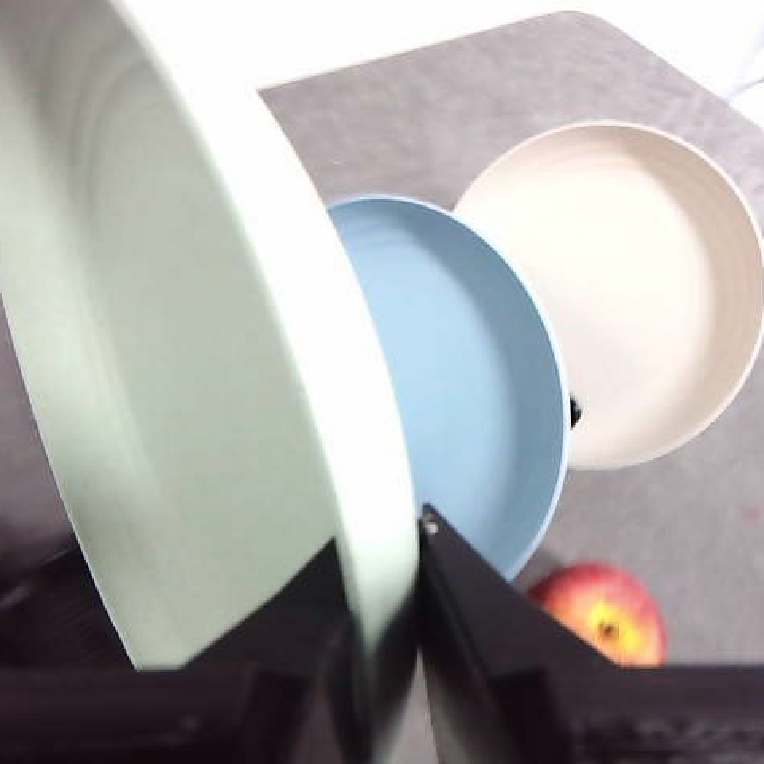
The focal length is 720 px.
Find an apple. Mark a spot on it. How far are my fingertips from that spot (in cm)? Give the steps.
Where the fingertips would meet: pixel (396, 529), depth ≈ 13.3 cm
Apple: pixel (592, 597), depth ≈ 35.1 cm
Forward = object depth - fingertip depth = 35.1 - 13.3 = 21.8 cm
Right of the fingertips ≈ 9.5 cm
Down from the fingertips ≈ 7.7 cm
Distance = sqrt(forward^2 + right^2 + down^2) = sqrt(21.8^2 + 9.5^2 + 7.7^2) = 25.0 cm
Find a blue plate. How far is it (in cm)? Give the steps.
Position in the image: (468, 346)
Edges: (419, 203), (528, 557)
Size in the image = sqrt((528 - 419)^2 + (557 - 203)^2) = 370 px
True size ≈ 16.6 cm
Depth = focal length * true size / size in the image = 720 * 16.6 / 370 = 32.3 cm
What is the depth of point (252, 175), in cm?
8.8
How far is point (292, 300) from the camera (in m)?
0.086
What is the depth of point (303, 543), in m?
0.161
